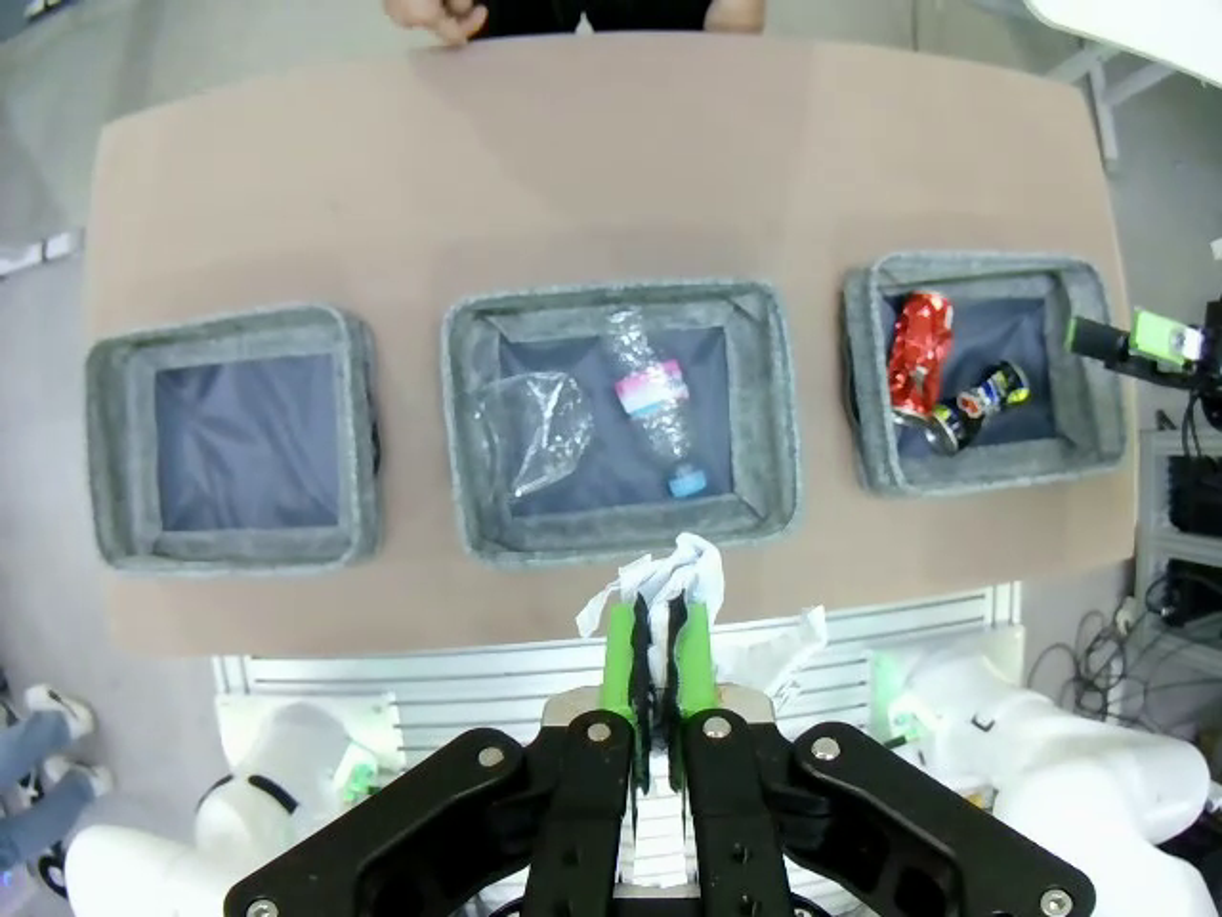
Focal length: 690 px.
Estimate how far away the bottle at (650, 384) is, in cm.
59.9
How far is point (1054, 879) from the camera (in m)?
0.066
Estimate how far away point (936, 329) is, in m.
0.595
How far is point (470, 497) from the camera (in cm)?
56.2
